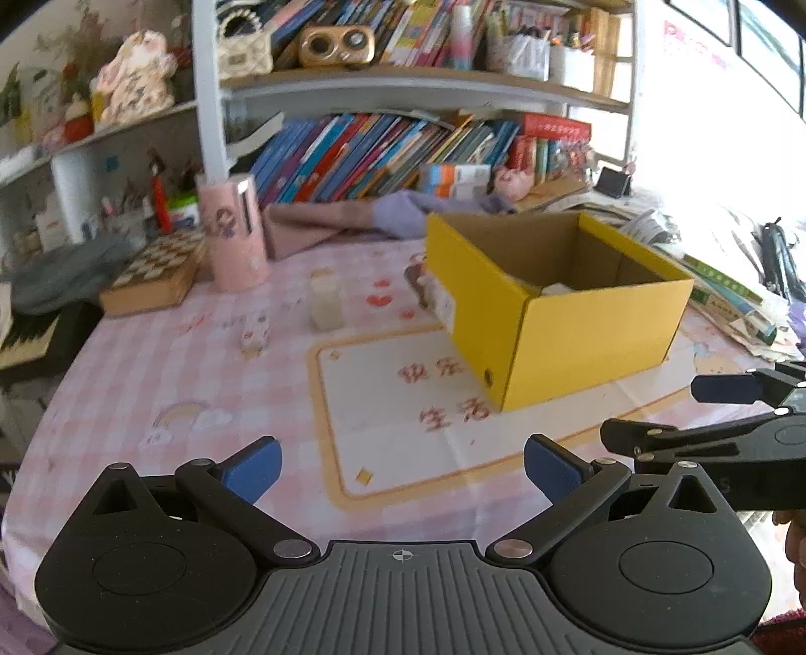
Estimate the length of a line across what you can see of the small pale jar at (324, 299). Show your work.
True size ≈ 4.0 cm
Opposite edges: (307, 301), (341, 298)
Size in the image = √((341 − 307)² + (301 − 298)²) = 34 px
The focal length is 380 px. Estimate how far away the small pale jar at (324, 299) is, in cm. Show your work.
Distance from the camera = focal length × true size / size in the image = 380 × 4.0 / 34 = 44.7 cm
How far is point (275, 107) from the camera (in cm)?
76.3
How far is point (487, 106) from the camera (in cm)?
78.3
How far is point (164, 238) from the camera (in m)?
0.624
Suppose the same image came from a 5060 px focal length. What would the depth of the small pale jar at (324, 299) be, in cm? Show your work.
Distance from the camera = focal length × true size / size in the image = 5060 × 4.0 / 34 = 595.3 cm
